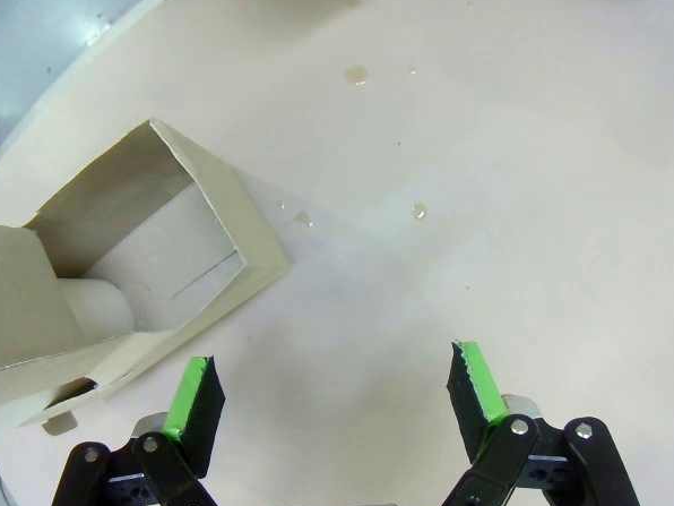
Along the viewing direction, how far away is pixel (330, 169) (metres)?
approximately 0.246 metres

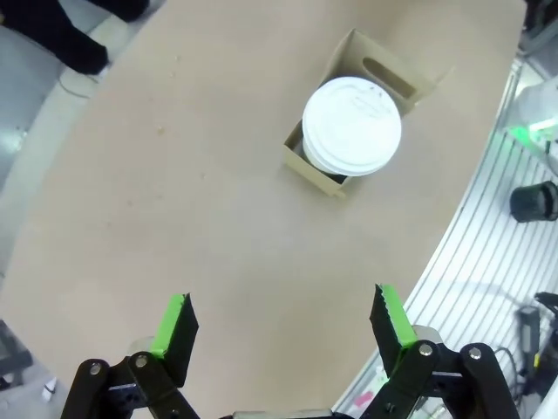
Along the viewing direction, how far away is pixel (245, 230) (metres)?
approximately 0.437 metres

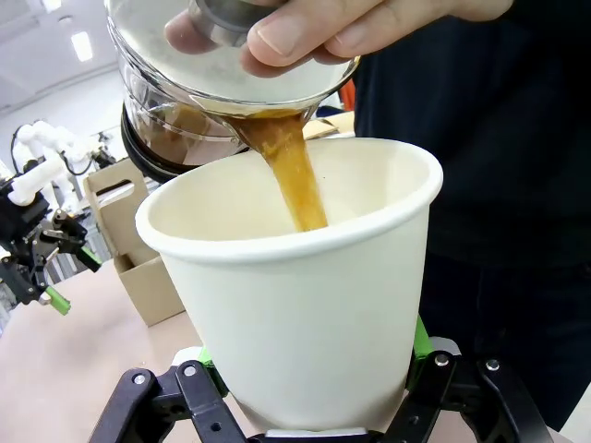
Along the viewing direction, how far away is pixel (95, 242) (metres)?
approximately 1.989 metres

